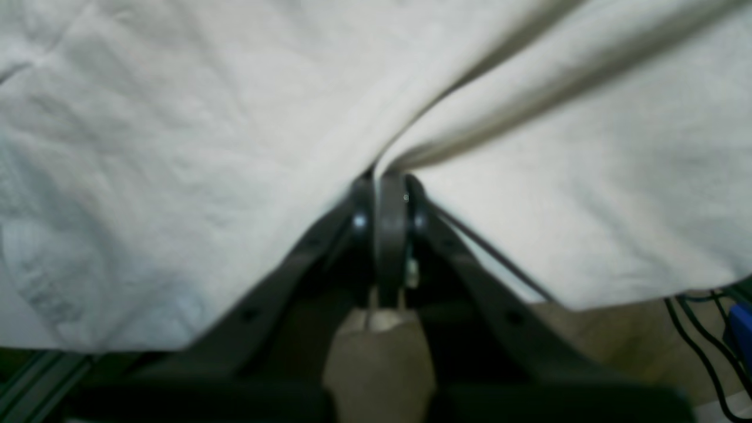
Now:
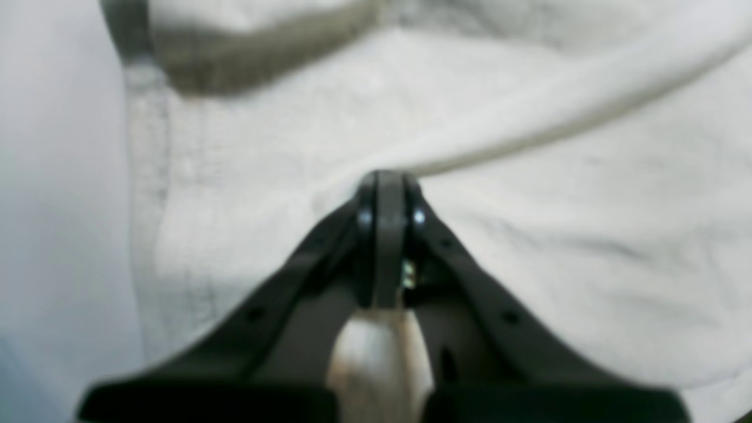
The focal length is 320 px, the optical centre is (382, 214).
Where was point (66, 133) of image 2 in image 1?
out of view
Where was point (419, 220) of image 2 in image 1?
on the gripper
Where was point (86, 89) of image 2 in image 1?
out of view
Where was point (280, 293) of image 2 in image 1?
on the gripper
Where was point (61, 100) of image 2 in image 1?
out of view
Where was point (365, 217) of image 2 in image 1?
moved
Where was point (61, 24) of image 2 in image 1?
out of view
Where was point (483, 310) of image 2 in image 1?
on the gripper
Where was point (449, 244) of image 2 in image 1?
on the gripper
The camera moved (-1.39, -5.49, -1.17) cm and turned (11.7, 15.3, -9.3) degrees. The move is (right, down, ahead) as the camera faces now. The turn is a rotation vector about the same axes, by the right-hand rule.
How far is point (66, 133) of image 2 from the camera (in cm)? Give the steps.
Match in image 1: out of view, so can't triangulate
Estimated depth ≈ 9.5 cm
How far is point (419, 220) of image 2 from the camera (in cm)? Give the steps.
Match in image 1: it moves with the camera, so can't triangulate
Estimated depth ≈ 9.5 cm
